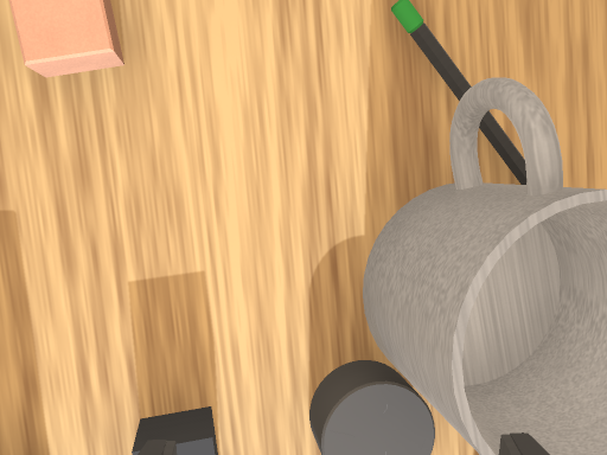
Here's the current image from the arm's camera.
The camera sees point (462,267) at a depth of 16 cm.
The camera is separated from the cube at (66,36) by 19 cm.
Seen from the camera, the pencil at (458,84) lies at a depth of 24 cm.
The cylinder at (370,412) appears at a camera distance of 22 cm.
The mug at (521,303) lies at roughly 25 cm from the camera.
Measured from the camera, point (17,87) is 22 cm away.
